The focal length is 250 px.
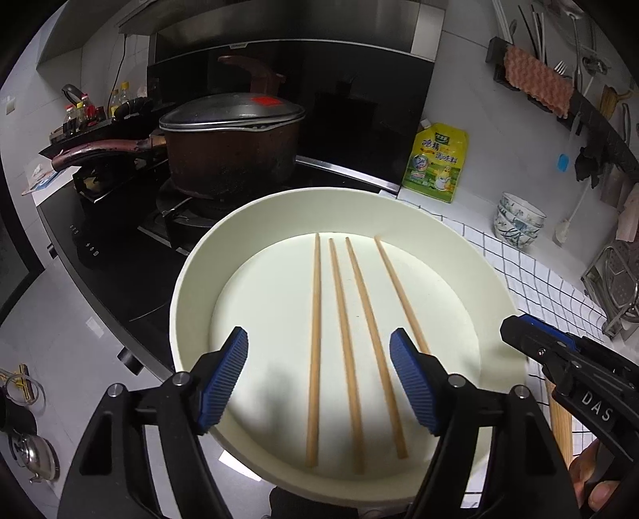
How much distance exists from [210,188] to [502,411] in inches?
11.92

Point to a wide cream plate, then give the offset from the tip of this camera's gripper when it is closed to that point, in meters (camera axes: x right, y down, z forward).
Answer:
(192, 288), offset (-0.092, -0.020, 0.029)

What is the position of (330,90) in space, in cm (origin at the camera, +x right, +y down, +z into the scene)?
(2.3, -36.4, 40.8)

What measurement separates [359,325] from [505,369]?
14.4 centimetres

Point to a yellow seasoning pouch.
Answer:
(437, 160)

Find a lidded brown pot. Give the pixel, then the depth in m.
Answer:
[232,148], 0.219 m

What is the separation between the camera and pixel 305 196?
258mm

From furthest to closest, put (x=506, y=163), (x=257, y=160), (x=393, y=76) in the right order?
(x=506, y=163) > (x=393, y=76) > (x=257, y=160)

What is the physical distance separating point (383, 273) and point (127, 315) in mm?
287

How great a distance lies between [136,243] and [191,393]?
0.31 m

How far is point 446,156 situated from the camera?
17.86 inches

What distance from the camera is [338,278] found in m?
0.24

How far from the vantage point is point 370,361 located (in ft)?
0.61

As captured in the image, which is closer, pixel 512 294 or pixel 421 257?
pixel 421 257

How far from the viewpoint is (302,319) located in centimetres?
20.7

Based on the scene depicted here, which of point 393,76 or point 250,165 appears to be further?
point 393,76

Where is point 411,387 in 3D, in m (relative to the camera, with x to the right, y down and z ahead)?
(0.037, 0.049, 0.086)

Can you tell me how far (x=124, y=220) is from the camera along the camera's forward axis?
309mm

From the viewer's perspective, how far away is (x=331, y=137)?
477 mm

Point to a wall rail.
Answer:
(587,117)

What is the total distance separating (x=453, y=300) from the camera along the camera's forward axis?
24.7cm
